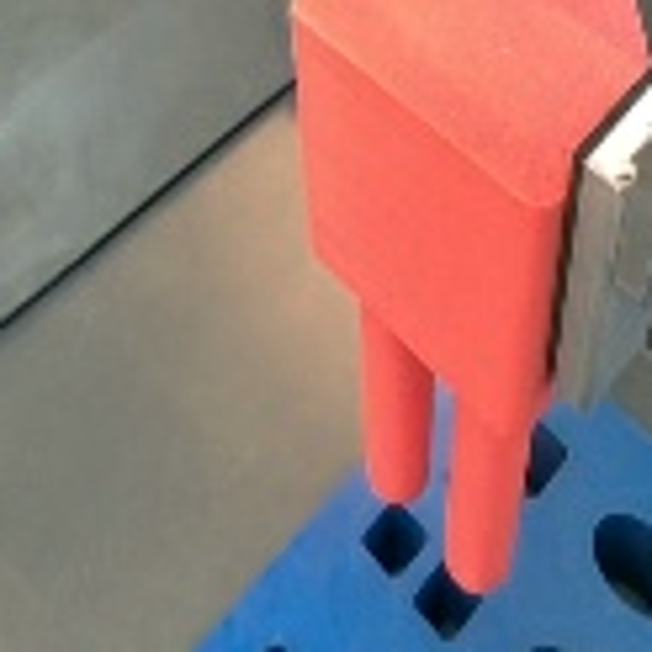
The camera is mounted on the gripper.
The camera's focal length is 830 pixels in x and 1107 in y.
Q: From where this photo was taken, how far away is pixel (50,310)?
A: 51.7 centimetres
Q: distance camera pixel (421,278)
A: 13.3 centimetres
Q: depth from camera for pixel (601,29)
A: 12.4 centimetres
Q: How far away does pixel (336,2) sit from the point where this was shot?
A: 13.1 centimetres
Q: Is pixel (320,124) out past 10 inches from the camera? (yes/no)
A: No
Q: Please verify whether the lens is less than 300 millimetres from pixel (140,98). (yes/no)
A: No
